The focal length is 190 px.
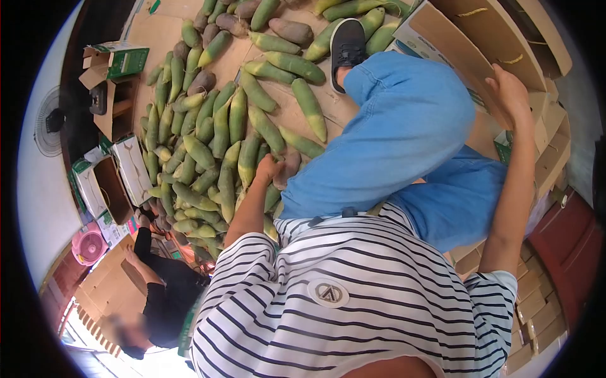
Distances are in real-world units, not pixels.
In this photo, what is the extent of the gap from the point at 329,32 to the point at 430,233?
1.981 feet

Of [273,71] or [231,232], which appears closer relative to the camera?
[231,232]

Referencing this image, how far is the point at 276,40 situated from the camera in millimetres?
474

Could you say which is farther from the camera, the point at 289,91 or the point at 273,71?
the point at 289,91

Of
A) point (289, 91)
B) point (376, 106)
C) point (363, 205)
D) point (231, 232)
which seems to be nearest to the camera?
point (376, 106)

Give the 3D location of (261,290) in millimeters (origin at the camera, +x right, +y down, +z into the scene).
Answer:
(-52, 104, 166)

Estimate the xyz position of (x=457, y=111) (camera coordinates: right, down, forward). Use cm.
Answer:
(14.1, -7.3, 14.3)

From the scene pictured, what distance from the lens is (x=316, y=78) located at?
52.5 cm

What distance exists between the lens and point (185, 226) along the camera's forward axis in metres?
0.675

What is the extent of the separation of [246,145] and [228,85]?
233 mm

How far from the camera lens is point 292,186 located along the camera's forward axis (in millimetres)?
380

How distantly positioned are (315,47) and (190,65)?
482 millimetres

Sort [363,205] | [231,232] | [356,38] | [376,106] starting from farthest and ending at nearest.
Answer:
[356,38] > [231,232] > [363,205] > [376,106]

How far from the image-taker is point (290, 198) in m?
0.384

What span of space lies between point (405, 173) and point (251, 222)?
30.6 centimetres

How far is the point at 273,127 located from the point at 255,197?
304mm

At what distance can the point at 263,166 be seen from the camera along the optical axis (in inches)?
21.76

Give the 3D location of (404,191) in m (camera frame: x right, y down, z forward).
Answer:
(0.212, 0.015, 0.421)

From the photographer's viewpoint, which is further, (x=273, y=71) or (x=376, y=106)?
(x=273, y=71)

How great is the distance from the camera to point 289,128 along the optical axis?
0.652 m

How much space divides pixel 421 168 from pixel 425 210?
0.689 feet

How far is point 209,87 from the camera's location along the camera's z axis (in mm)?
601

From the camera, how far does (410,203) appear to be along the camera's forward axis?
39.6 cm
